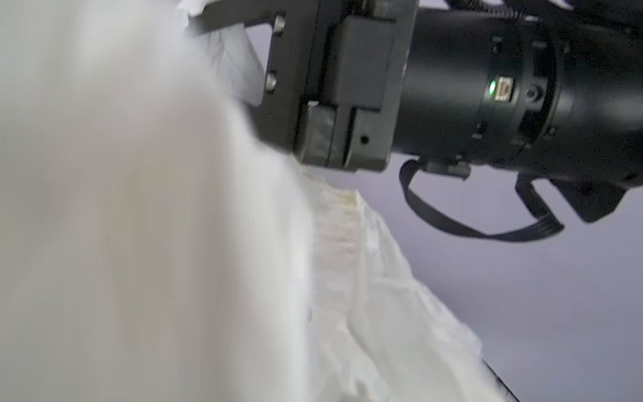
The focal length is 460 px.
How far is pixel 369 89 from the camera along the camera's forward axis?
6.07 inches

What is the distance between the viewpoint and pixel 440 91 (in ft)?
0.59

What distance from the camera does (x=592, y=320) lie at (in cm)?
63.3

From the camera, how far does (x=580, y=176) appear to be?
211 millimetres

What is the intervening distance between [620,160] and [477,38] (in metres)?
0.07

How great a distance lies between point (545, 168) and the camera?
206 millimetres

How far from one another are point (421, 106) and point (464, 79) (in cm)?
1.7

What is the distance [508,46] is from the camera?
0.19m

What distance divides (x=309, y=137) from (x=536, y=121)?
86 mm

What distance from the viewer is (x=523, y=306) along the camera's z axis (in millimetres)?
656

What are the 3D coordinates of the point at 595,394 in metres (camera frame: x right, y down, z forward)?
(0.296, 0.203, 0.667)

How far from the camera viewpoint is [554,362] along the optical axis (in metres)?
0.67

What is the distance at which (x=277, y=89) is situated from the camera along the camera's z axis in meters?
0.17

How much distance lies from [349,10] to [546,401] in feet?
2.13

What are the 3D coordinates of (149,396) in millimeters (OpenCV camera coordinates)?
(-55, 58, 143)

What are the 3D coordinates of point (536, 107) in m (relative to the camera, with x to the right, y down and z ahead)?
(0.072, -0.032, 0.190)
